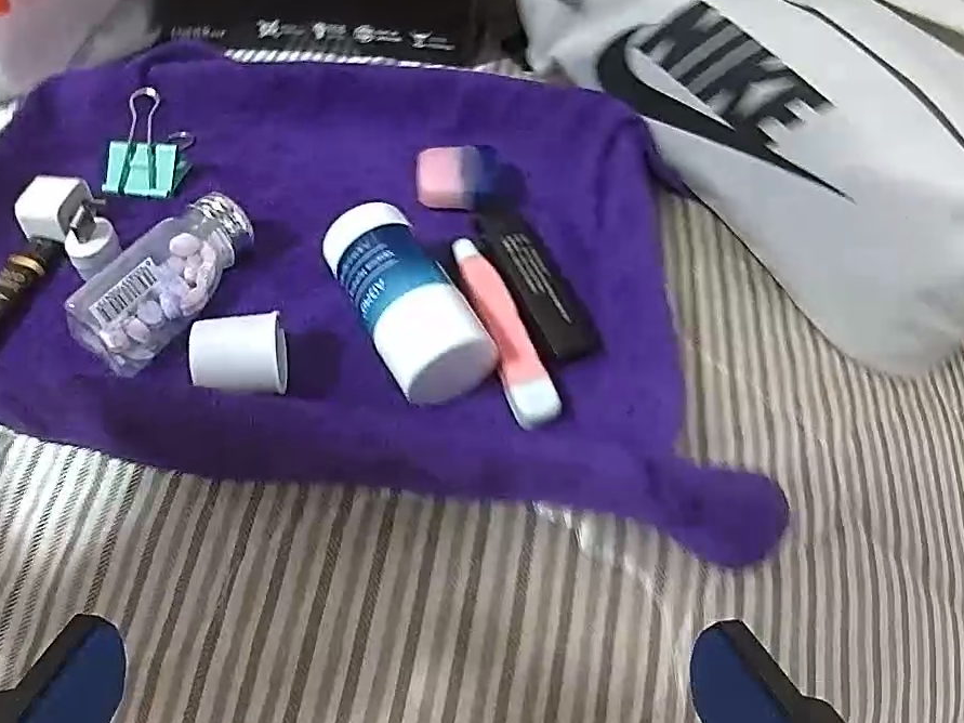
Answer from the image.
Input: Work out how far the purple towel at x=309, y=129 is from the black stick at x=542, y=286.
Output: Looks like 6.2 inches.
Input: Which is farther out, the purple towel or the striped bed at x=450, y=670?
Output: The purple towel is the more distant one.
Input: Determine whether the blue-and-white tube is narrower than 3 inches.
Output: Yes.
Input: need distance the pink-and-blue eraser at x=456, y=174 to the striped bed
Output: I'd say 8.1 inches.
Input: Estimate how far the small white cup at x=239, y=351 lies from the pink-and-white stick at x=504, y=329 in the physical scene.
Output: Approximately 3.8 inches.
